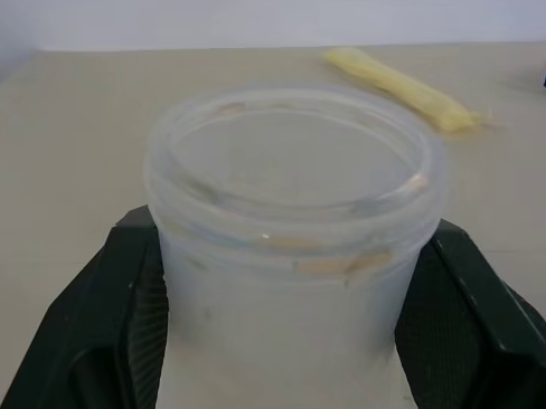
Operator: The surface at (392,305) from the surface at (187,235), distance? Give it in centimetres. No need to be exact. Just the number.
Robot: 4
Operator: The surface at (323,122) from the surface at (403,319), distance? Give it in centimetres. No need to be exact. Just the number.
Robot: 4
Operator: The surface at (198,319) from the surface at (420,102), distance? Give it in centimetres. No need to be exact. Just the number.
Robot: 39
